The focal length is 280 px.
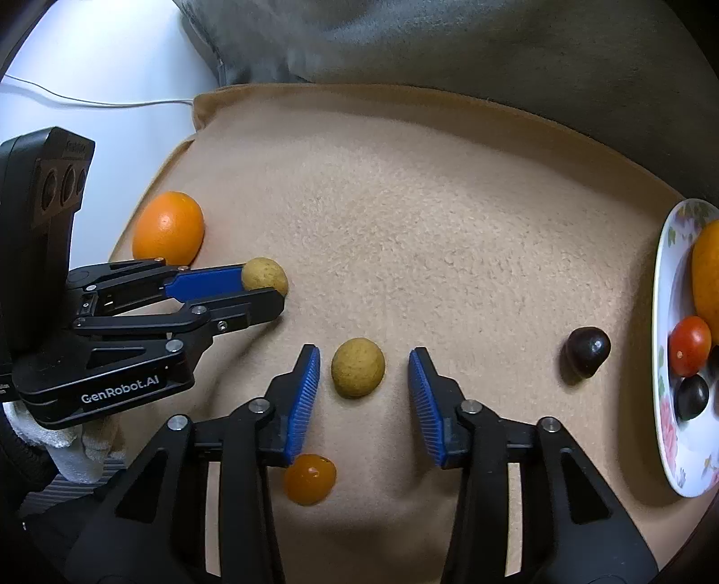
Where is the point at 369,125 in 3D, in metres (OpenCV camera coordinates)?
(0.007, -0.121, 0.188)

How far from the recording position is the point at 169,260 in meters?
0.18

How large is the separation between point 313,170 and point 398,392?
0.16 meters

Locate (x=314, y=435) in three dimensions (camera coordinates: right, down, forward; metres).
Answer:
(-0.024, 0.080, 0.130)

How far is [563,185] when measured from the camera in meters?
0.12

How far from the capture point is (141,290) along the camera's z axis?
0.12 meters

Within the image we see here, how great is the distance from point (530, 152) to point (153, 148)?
0.42m

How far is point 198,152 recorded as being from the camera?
10.85 inches

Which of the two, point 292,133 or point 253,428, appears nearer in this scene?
point 253,428

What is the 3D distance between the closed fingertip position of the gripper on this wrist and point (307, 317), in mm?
43

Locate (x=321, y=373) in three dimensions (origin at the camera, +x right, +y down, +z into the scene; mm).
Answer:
(-21, 48, 141)

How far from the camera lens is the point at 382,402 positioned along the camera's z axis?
0.414ft

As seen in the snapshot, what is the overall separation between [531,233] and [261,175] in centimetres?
20.4

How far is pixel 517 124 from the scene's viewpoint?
0.457 ft

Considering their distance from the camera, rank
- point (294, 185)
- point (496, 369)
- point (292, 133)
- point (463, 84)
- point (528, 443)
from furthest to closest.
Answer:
point (292, 133), point (294, 185), point (463, 84), point (496, 369), point (528, 443)

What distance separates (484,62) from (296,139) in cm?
16.2

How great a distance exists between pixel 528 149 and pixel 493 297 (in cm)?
10.4

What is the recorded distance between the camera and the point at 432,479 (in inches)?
4.14

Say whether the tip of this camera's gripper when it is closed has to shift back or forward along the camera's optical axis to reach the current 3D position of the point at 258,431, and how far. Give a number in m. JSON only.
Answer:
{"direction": "back", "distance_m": 0.060}

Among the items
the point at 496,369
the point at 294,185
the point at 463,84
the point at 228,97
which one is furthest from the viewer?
the point at 228,97

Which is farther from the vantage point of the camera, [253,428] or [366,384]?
[366,384]

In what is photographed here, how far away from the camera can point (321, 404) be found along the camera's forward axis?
0.443 ft

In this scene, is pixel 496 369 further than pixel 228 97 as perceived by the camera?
No

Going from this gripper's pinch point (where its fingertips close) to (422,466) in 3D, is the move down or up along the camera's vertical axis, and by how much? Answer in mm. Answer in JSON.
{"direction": "down", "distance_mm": 51}

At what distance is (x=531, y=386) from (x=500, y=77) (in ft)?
0.55

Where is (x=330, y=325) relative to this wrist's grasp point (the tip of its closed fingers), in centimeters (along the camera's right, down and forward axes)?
(-1.7, -1.4, 1.9)

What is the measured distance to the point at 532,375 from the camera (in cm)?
10.7
